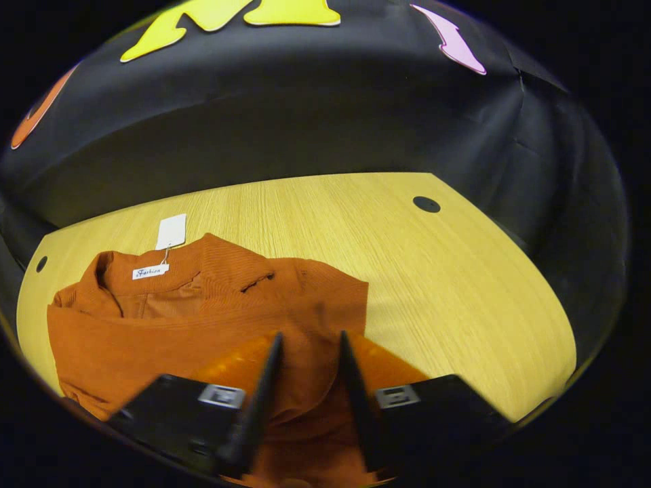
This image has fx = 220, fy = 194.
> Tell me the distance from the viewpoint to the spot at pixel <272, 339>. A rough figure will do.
approximately 0.13 meters
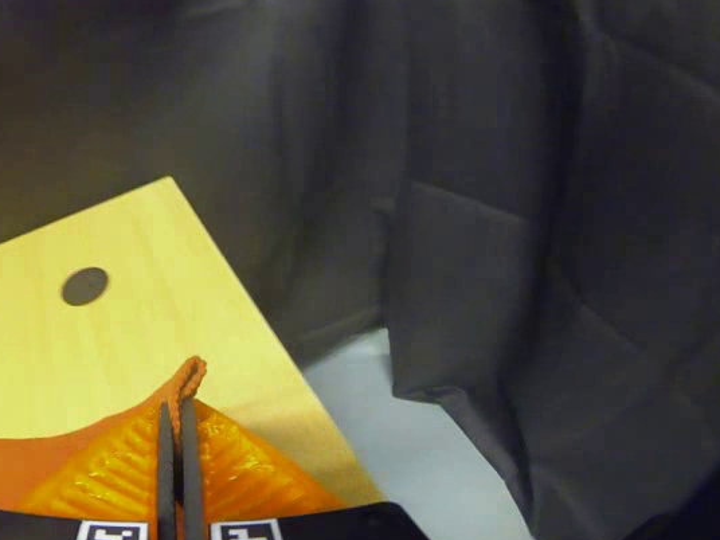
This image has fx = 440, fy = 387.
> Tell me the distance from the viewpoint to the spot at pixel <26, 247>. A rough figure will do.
approximately 0.40 meters
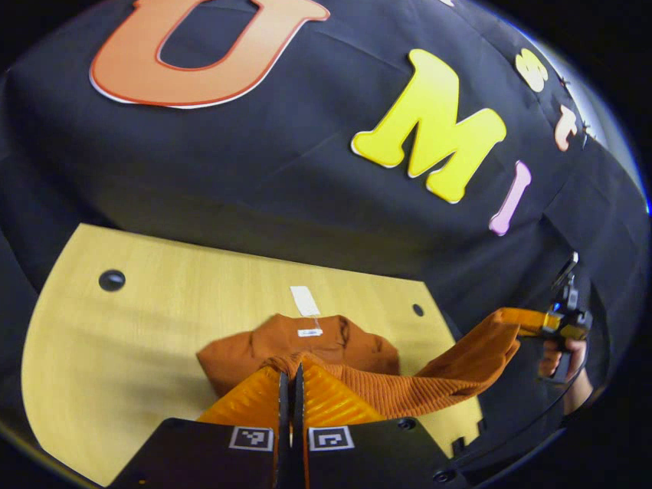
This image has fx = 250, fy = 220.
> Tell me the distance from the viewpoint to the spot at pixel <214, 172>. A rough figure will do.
approximately 0.35 meters
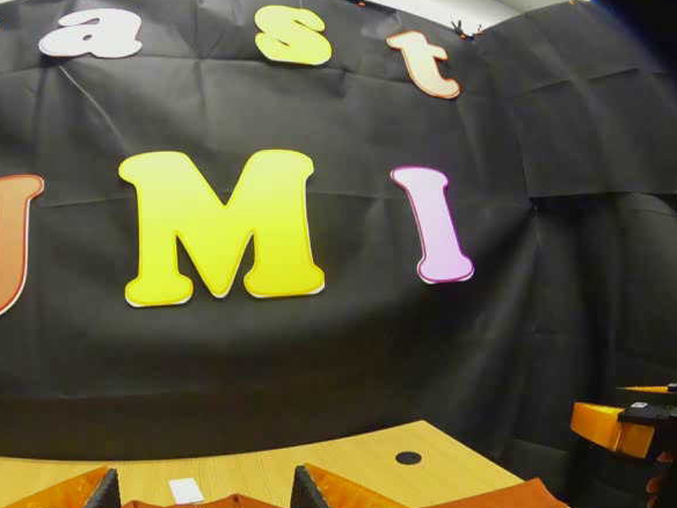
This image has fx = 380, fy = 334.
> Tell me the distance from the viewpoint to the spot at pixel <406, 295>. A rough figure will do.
approximately 0.77 meters
